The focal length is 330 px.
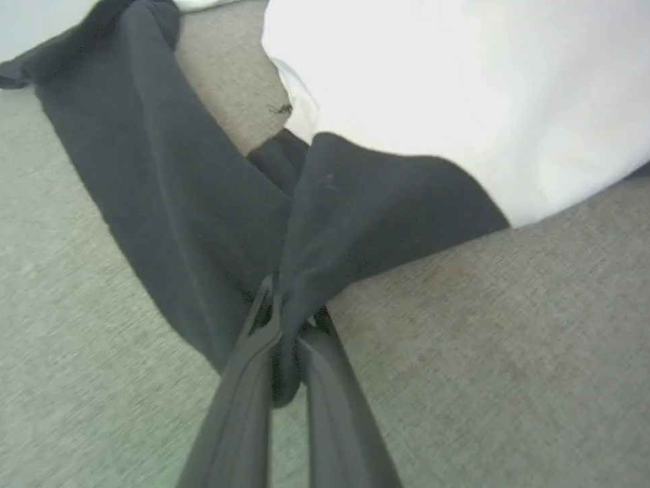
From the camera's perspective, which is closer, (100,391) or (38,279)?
(100,391)

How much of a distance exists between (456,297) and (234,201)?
0.09 meters

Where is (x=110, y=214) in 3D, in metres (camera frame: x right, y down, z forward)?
(-0.097, -0.013, 0.143)

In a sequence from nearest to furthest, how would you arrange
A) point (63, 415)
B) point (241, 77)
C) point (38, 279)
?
point (63, 415) < point (38, 279) < point (241, 77)

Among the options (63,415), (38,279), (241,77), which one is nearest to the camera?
(63,415)

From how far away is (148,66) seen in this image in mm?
163

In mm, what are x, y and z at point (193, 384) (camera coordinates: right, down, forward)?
(-46, 49, 114)

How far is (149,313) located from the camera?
0.407ft

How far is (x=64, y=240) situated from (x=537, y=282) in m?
0.20

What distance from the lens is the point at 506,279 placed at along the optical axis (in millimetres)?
128

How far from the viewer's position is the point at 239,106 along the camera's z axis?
166mm

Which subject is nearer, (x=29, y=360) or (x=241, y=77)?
(x=29, y=360)

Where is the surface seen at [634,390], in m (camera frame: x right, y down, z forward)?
(0.103, 0.049, 0.115)

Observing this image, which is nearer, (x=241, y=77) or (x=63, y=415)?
(x=63, y=415)

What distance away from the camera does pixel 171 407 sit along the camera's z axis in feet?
0.36

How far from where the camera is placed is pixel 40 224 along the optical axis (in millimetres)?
148

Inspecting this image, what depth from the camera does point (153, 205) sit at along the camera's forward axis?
0.14 metres

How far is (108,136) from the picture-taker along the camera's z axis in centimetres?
15.9

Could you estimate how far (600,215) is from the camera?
0.453ft

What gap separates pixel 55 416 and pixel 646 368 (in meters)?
0.21

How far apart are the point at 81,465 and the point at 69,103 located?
17.7 centimetres

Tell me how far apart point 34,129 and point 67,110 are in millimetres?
34

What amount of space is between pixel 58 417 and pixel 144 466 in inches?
1.50
